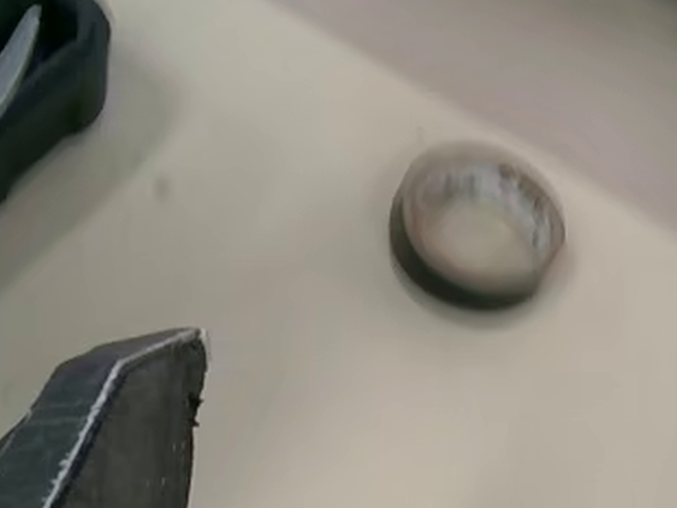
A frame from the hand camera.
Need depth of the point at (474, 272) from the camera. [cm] About 24.7 centimetres from the camera.
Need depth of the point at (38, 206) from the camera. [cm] About 24.2 centimetres from the camera.
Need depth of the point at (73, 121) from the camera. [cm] About 25.3 centimetres from the camera.
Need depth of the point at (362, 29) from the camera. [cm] About 32.4 centimetres from the camera.
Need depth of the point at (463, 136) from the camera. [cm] About 29.6 centimetres from the camera.
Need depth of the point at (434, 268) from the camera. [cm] About 24.9 centimetres from the camera.
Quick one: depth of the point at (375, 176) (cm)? About 27.5 centimetres from the camera.
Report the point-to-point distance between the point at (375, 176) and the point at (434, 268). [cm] Around 4.2 centimetres, point to point.
